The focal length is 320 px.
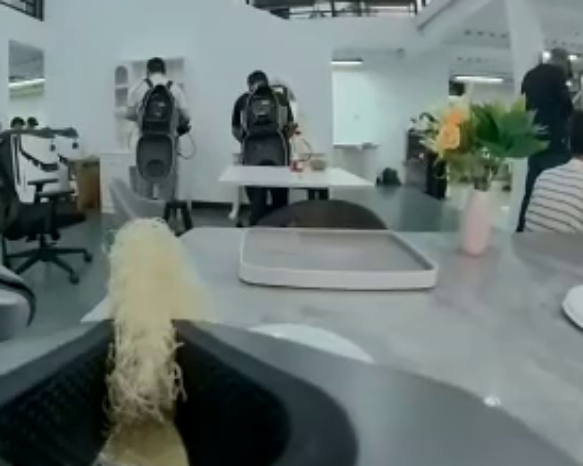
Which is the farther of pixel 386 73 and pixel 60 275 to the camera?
pixel 386 73

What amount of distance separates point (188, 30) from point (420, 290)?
3748 mm

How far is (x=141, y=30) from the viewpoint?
9.915ft

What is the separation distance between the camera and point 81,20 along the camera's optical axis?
2.848 m

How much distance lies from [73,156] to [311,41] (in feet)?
10.383

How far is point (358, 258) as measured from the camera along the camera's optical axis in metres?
0.632

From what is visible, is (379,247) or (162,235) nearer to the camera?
(162,235)

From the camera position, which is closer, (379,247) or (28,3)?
(379,247)

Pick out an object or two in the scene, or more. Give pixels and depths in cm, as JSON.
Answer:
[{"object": "yellow loofah scrubber", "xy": [145, 318], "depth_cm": 10.0}]

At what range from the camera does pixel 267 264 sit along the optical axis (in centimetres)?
57.0

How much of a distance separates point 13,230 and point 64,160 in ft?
5.664

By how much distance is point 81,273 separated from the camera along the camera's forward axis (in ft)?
6.469

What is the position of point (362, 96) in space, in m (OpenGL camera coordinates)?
(1.345, 2.261, -5.573)

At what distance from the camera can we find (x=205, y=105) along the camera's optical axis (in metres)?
3.361

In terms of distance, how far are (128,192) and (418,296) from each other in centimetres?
110.6

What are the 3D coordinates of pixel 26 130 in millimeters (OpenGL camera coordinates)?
(-2584, 955, -2344)

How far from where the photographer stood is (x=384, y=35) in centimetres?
491.2

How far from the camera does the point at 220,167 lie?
356.7cm
